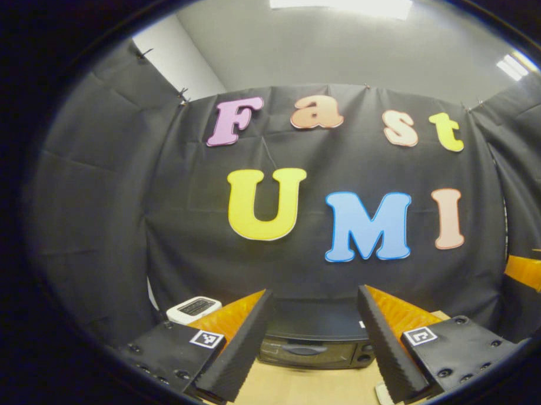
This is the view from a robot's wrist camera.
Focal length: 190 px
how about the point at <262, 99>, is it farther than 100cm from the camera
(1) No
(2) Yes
1
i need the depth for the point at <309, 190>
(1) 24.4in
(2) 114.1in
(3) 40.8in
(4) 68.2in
1
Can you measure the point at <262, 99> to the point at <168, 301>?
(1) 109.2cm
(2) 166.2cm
1
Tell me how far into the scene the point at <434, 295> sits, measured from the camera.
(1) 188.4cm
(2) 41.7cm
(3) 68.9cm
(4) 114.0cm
2
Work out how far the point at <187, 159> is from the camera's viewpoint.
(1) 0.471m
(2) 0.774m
2
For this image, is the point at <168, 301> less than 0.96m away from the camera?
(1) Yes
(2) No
1
